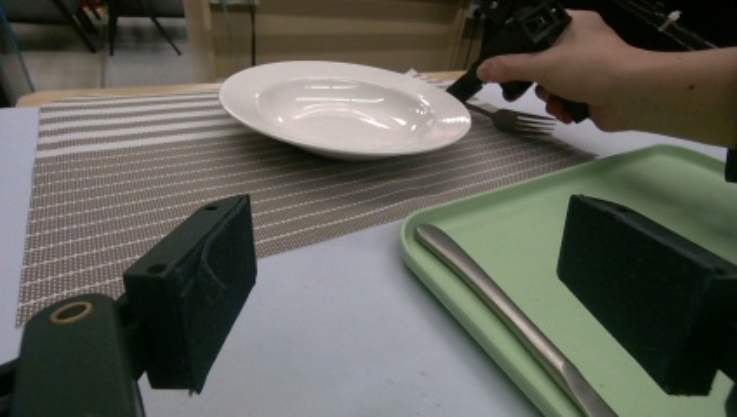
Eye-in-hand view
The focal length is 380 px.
Q: Distance of pixel x=464, y=75 from the lens, in mm?
A: 386 mm
Q: Let me know the depth of pixel x=174, y=160. (Unit: mm)
A: 270 mm
Q: What's the distance to pixel x=221, y=65 from the camera position, in mm?
A: 1467 mm
Q: If you measured from the camera, would pixel x=126, y=136 or pixel x=73, y=223 be closer?
A: pixel x=73, y=223
Q: which is nearer, pixel x=232, y=122 or pixel x=313, y=216
A: pixel x=313, y=216
